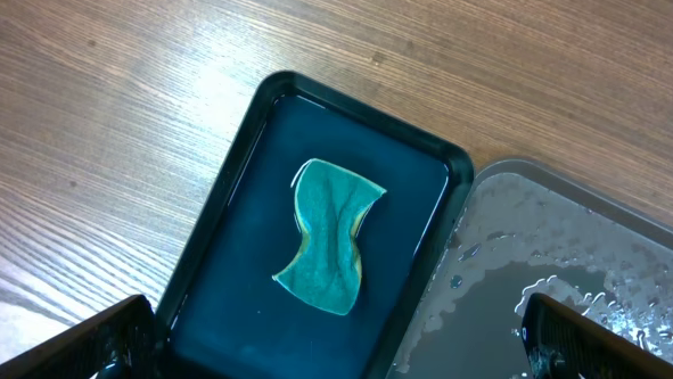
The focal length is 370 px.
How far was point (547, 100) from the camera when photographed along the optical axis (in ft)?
1.09

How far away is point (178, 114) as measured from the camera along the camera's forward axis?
33.1 centimetres

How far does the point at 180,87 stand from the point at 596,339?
1.133 feet

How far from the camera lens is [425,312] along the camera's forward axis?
32.8 centimetres

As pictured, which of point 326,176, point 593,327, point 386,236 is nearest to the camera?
point 593,327

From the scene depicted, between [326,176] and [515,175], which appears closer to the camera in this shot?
[326,176]

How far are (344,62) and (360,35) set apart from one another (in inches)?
1.11

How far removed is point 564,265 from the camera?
12.92 inches

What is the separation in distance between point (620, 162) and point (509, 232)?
12.3cm

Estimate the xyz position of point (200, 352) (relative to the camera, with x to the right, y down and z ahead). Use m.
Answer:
(-0.119, 0.143, 0.325)

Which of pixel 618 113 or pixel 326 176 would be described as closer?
pixel 326 176

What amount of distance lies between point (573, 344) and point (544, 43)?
13.38 inches

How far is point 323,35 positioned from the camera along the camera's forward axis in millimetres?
333

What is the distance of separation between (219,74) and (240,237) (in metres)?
0.15

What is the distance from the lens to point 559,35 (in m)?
0.33

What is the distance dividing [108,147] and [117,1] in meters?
0.13

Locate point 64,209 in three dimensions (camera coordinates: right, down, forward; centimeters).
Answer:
(-24.3, 1.8, 32.9)

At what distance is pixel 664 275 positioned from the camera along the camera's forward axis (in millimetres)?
328

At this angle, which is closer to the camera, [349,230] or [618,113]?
[349,230]

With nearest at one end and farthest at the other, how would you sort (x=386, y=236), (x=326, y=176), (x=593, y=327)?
(x=593, y=327) < (x=326, y=176) < (x=386, y=236)

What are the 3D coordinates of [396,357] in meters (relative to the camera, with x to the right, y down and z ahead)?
(0.053, 0.149, 0.328)

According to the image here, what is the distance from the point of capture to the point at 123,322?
0.278ft

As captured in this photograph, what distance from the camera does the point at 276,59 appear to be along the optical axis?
33.3 centimetres
